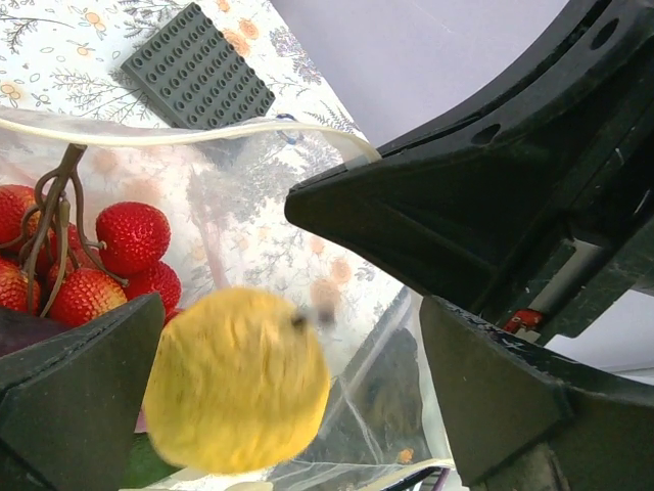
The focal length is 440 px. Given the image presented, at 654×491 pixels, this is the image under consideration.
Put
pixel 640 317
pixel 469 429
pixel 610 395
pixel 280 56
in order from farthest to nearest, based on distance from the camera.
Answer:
pixel 640 317, pixel 280 56, pixel 469 429, pixel 610 395

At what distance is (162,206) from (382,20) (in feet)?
1.231

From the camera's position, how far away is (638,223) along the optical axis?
11.7 centimetres

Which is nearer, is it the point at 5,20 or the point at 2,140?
the point at 2,140

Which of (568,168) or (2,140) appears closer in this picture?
(568,168)

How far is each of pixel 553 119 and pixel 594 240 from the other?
0.114ft

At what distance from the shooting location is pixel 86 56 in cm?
36.5

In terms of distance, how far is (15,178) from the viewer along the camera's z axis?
0.969ft

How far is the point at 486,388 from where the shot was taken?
0.327 ft

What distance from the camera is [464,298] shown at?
6.27 inches

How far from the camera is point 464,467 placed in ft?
0.367

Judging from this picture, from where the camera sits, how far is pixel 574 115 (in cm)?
11.8

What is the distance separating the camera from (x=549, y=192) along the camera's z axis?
5.10 inches

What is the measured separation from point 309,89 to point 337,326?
30.2cm

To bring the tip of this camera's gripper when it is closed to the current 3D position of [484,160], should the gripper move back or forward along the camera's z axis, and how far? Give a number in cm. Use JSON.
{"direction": "back", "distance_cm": 1.9}

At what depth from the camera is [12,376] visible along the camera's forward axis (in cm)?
7.4

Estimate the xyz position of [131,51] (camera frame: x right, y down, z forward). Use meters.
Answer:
(-0.184, -0.182, 0.399)

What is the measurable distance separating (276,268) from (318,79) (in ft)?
0.942

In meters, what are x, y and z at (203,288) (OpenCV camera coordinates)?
(-0.104, 0.037, 0.363)

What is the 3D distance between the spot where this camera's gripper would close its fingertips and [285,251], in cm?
29.0

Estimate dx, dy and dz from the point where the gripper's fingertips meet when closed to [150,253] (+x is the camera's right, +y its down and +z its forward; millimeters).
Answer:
(-82, -16, 81)

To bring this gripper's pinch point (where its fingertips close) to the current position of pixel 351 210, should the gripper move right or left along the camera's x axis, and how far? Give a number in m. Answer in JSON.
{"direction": "right", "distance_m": 0.021}

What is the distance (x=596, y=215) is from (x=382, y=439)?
0.333m

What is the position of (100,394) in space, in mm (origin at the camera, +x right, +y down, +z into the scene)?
(-53, 35, 99)

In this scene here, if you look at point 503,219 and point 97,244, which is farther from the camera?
point 97,244

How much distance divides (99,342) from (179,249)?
274mm

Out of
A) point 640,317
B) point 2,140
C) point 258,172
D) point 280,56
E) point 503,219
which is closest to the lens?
point 503,219
